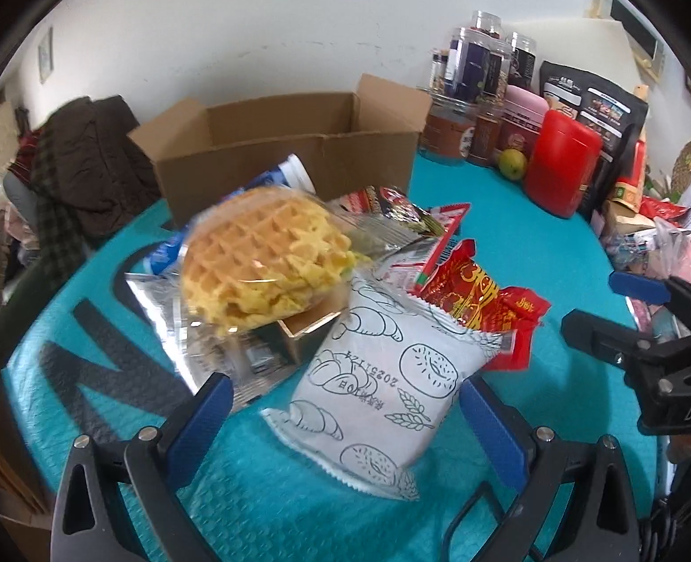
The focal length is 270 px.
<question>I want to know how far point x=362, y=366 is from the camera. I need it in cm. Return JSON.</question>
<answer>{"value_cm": 11.0}</answer>
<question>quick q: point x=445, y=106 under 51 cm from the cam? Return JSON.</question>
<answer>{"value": true}</answer>
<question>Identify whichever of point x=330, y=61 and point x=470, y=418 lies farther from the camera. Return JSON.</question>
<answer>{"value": "point x=330, y=61"}</answer>
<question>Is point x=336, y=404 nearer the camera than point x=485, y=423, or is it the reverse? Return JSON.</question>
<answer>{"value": "point x=485, y=423"}</answer>
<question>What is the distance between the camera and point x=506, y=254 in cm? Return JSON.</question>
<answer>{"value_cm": 24.2}</answer>
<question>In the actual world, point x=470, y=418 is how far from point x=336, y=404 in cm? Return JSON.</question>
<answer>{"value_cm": 5.5}</answer>
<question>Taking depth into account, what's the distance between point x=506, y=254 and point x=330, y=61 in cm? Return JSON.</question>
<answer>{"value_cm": 55.4}</answer>
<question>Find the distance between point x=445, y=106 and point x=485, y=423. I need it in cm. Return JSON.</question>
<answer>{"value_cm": 39.5}</answer>
